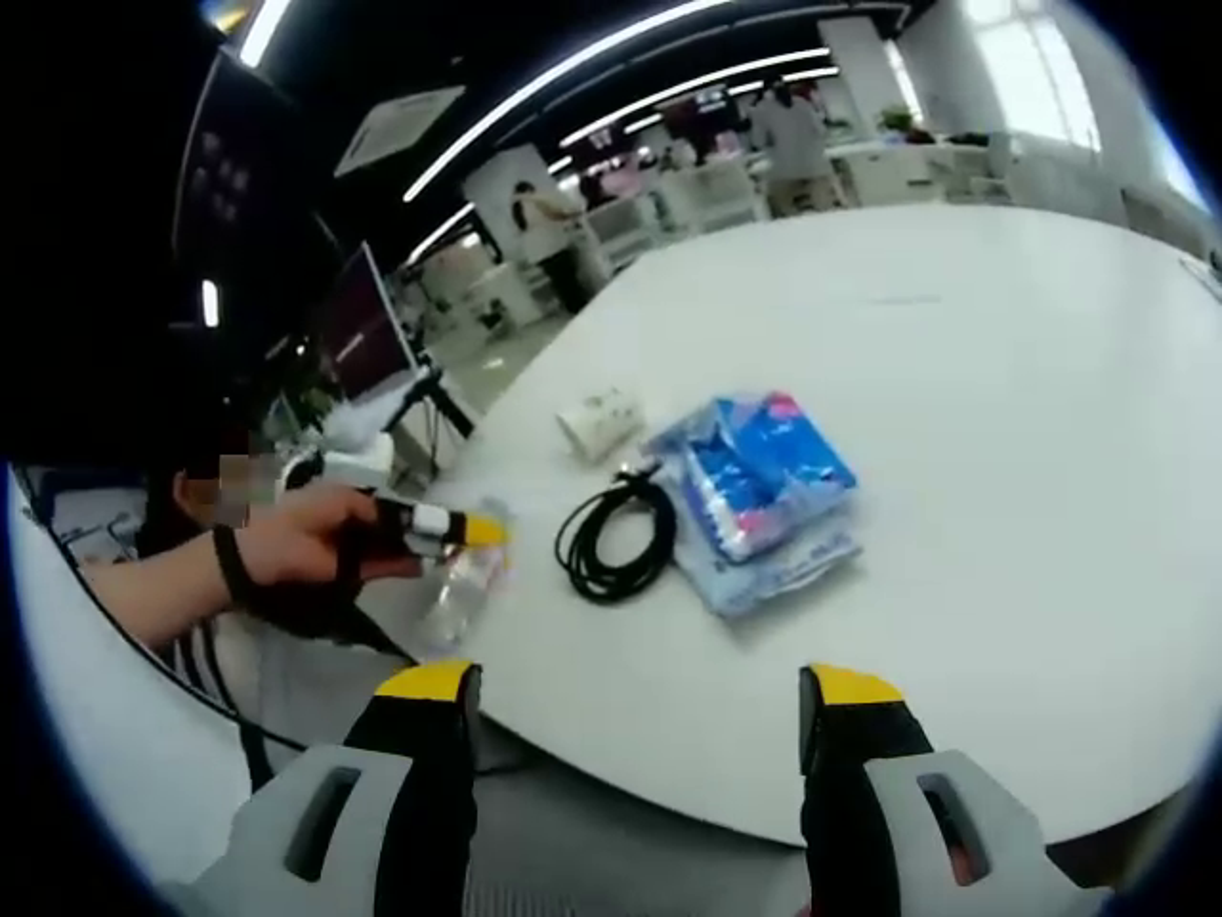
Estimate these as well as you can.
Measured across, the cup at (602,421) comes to 59 mm.
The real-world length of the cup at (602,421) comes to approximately 84 mm.
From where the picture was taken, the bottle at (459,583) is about 400 mm away.
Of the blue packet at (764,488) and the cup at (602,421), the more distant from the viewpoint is the cup.
